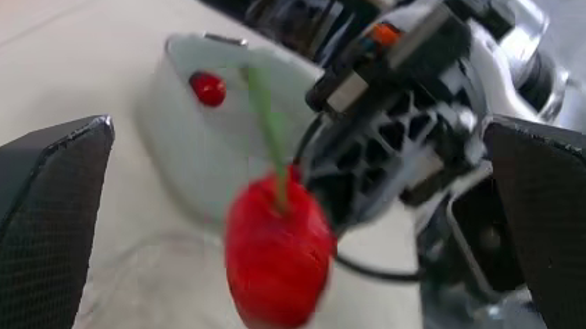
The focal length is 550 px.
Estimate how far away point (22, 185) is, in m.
0.07
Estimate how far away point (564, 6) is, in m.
0.97
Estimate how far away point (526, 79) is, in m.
0.30
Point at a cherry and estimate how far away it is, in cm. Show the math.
Location: (210, 89)
Endpoints: (200, 71), (219, 105)
Span in pixels = √((219 - 200)² + (105 - 71)²) = 39 px
Actual span ≈ 3.3 cm
Depth = focal length · actual span / span in pixels = 550 · 3.3 / 39 = 46.5 cm
